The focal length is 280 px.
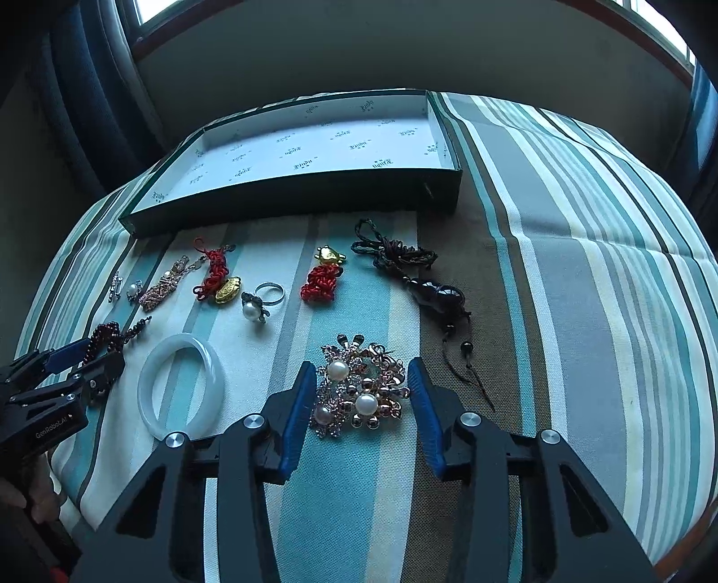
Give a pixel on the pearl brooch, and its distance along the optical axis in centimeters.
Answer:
(359, 394), 11.7 centimeters

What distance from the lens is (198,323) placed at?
15.8cm

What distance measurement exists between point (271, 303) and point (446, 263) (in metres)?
0.106

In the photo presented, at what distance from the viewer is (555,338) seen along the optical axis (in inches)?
4.78

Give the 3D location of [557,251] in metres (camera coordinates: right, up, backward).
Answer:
(0.134, 0.034, -0.150)

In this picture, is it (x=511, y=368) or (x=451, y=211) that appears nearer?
(x=511, y=368)

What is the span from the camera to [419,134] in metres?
0.252

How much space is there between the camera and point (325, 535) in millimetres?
88

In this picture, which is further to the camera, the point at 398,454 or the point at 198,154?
the point at 198,154

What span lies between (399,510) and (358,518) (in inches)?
0.72

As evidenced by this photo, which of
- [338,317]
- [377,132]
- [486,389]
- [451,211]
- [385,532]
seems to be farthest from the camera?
[377,132]

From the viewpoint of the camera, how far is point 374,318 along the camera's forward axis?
145 mm

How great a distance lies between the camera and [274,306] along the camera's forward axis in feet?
0.515

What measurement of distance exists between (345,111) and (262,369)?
32.5 centimetres

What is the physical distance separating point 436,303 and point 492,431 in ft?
0.247

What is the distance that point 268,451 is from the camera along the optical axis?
0.218ft

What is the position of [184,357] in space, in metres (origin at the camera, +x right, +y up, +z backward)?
(-0.112, -0.036, -0.145)

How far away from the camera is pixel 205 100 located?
605 millimetres
